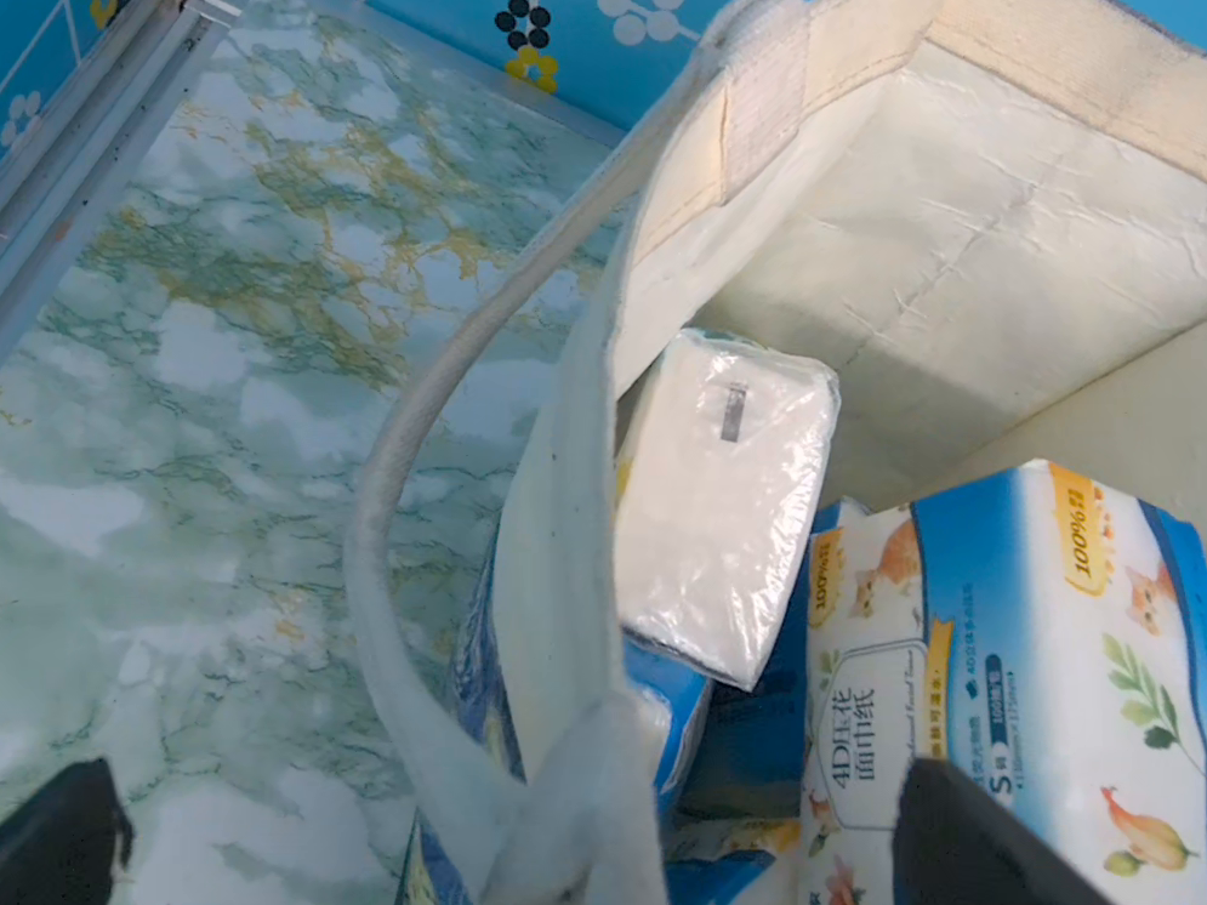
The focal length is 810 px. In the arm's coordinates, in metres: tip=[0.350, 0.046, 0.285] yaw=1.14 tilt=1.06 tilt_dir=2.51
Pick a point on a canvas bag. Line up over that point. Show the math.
Canvas bag: at (1097, 263)
Where the gripper would land: (261, 858)
Offset right in the image ≈ 0.219 m
Offset up in the image ≈ 0.150 m
Image right, in the arm's axes = (cos(yaw), sin(yaw)) = (cos(1.14), sin(1.14)) = (0.418, 0.909)
Image up, in the arm's axes = (-sin(yaw), cos(yaw)) = (-0.909, 0.418)
Move = offset right × image right + offset up × image up = 0.219 × (0.418, 0.909) + 0.150 × (-0.909, 0.418) = (-0.045, 0.262) m
Goal = tip + move = (0.350, 0.046) + (-0.045, 0.262) = (0.305, 0.308) m
Distance to move = √((-0.045)² + 0.262²) = 0.266 m
Lined up already (within 0.02 m)? 0.266 ≥ 0.02, so no
